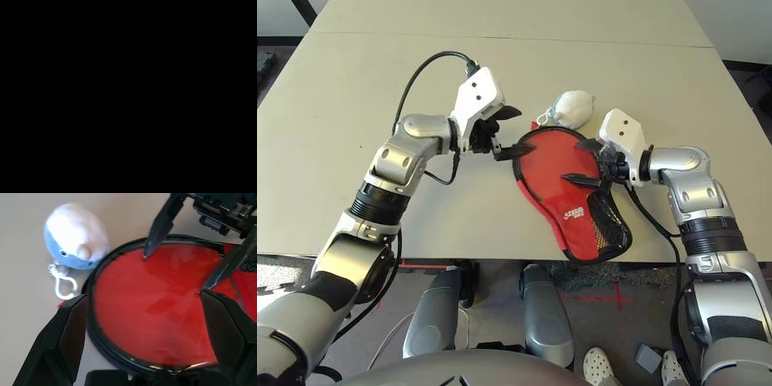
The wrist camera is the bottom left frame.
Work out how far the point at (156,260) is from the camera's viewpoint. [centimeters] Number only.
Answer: 23.8
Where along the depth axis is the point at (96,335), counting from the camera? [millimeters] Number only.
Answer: 180
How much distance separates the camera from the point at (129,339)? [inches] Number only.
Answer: 7.0
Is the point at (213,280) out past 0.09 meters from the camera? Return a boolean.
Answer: true
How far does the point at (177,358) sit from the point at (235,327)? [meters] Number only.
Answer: 0.101
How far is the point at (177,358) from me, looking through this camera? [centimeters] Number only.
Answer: 16.7
